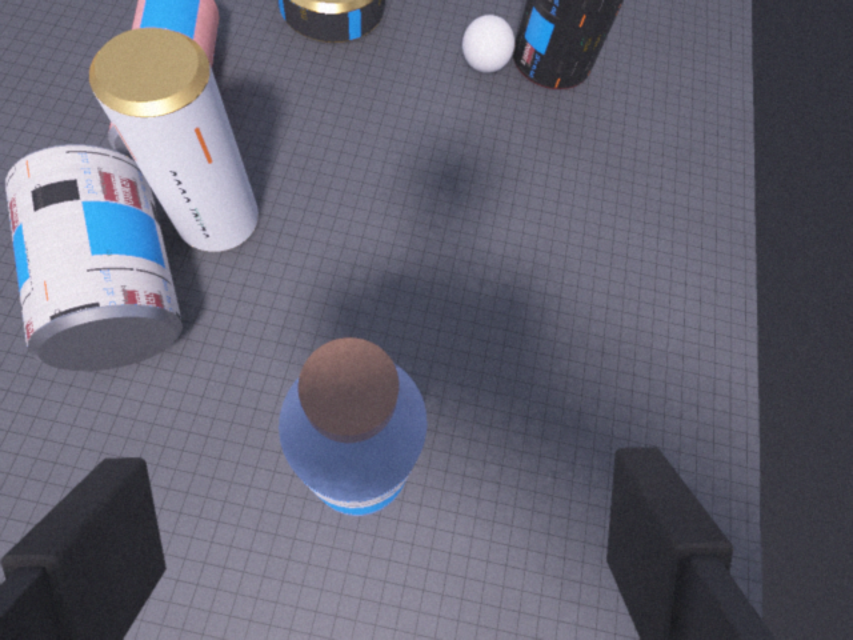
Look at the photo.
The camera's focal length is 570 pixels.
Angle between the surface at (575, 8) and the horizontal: 90°
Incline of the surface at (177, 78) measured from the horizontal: 0°
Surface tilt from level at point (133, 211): 56°
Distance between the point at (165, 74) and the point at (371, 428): 19.9 centimetres
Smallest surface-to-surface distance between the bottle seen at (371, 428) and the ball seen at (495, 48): 27.8 centimetres
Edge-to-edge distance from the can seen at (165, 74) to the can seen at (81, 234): 0.4 centimetres
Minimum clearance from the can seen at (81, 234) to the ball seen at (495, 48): 24.7 centimetres
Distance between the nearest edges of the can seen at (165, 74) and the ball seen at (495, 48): 19.6 centimetres
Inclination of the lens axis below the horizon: 68°
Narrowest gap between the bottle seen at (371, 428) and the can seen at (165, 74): 13.4 centimetres
